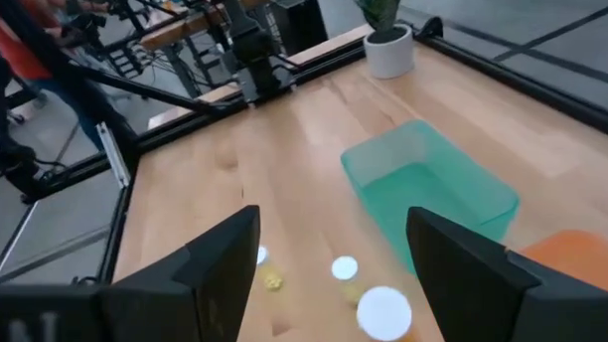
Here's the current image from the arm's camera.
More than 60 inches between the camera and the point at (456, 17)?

yes

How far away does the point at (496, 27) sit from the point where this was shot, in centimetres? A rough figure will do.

253 centimetres

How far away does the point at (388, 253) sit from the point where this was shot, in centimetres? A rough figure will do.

38 centimetres

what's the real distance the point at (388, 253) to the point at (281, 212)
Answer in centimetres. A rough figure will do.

17 centimetres

